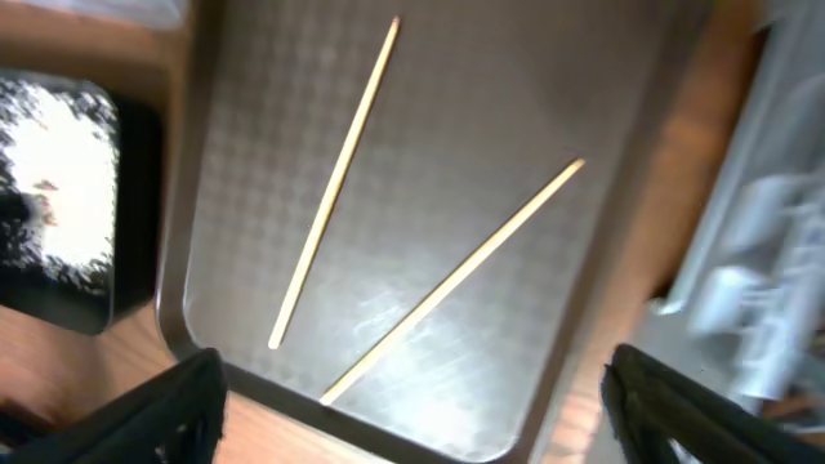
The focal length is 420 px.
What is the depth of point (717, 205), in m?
0.206
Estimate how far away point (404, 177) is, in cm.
26.4
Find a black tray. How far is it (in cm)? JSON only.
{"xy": [529, 84], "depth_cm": 23.6}
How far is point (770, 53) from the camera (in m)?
0.200
